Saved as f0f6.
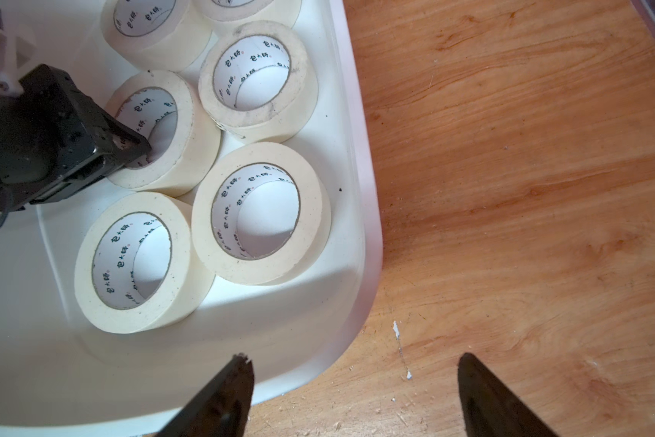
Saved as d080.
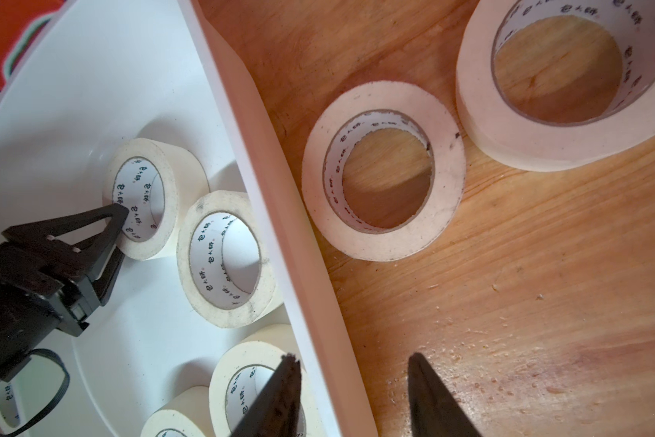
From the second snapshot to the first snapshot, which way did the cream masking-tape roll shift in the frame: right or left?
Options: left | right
left

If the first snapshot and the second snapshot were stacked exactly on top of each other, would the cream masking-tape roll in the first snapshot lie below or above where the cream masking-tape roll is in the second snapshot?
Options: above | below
below

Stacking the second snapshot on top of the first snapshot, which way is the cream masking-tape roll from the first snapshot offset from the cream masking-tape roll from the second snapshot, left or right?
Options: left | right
left

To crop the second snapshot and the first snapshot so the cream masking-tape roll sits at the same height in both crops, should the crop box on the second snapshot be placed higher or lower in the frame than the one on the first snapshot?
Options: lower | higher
higher

